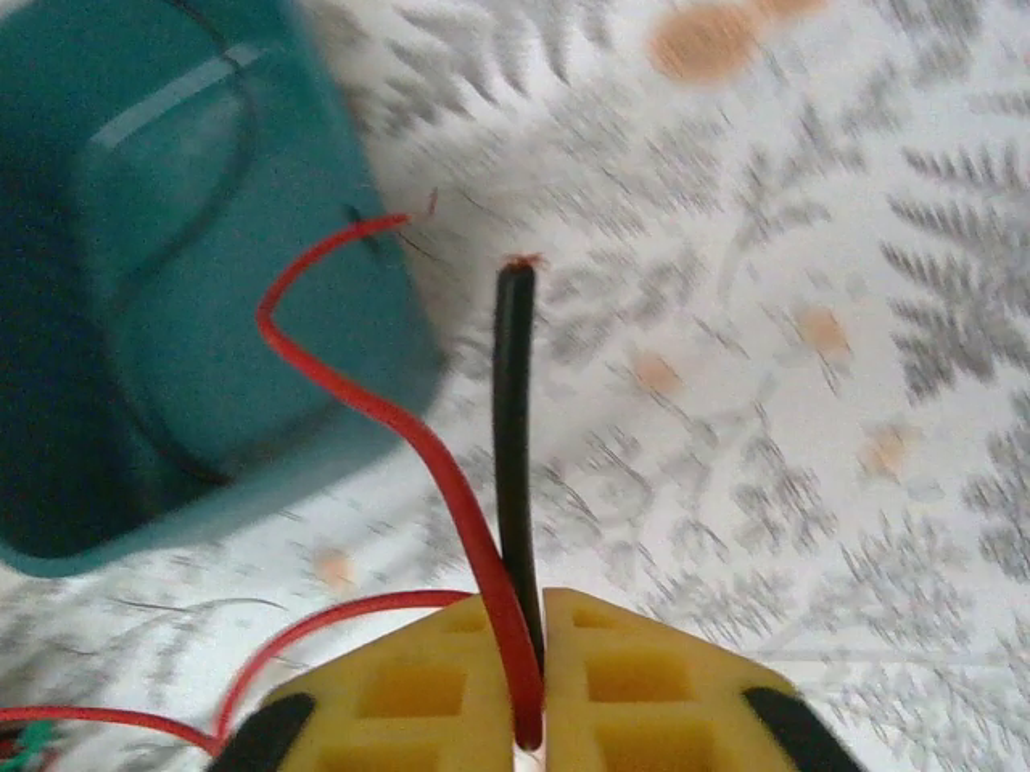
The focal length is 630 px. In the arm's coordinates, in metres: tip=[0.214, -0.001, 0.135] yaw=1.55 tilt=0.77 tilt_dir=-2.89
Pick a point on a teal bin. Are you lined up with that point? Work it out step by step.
Teal bin: pixel (181, 151)
Spot straight below the gripper: (618, 596)
Gap right in the image ≈ -0.196 m
Gap up in the image ≈ 0.205 m
Image right, in the arm's axes = (cos(yaw), sin(yaw)) = (cos(1.55), sin(1.55)) = (0.021, 1.000)
Image up, in the arm's axes = (-sin(yaw), cos(yaw)) = (-1.000, 0.021)
Move = gap right × image right + gap up × image up = -0.196 × (0.021, 1.000) + 0.205 × (-1.000, 0.021) = (-0.209, -0.192) m
Target = tip + move = (0.214, -0.001) + (-0.209, -0.192) = (0.005, -0.193) m
Distance to move = √((-0.209)² + (-0.192)²) = 0.284 m
Lined up (within 0.02 m)? 0.284 ≥ 0.02, so no
